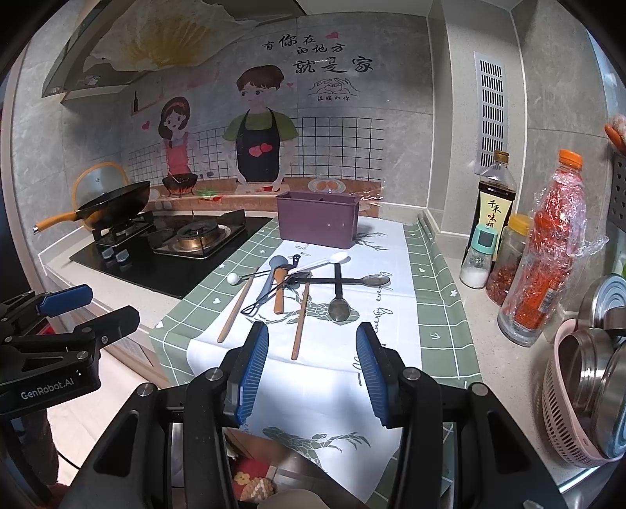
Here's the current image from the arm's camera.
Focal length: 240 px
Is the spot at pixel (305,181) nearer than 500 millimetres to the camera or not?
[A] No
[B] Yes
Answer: A
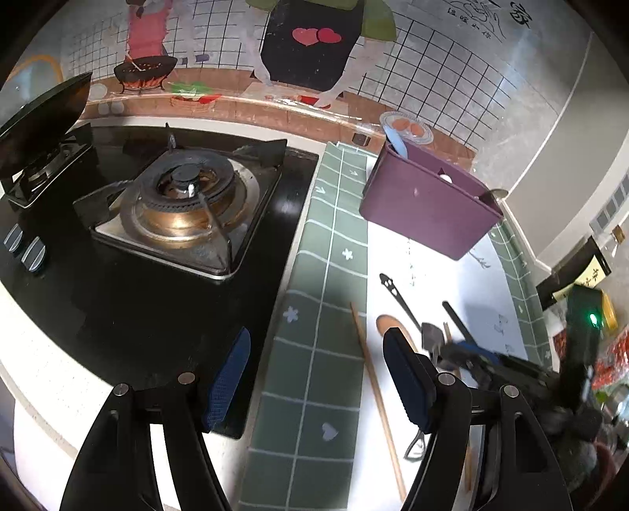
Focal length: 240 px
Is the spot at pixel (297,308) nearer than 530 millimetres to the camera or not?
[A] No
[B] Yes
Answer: B
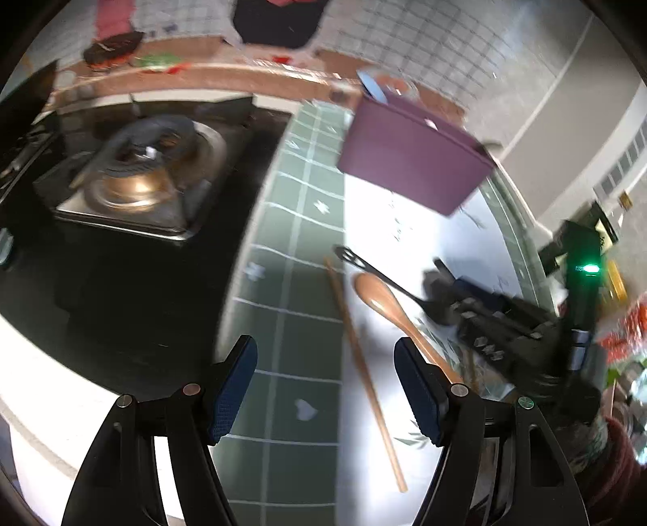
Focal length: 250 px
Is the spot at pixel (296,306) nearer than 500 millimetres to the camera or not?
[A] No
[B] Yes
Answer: B
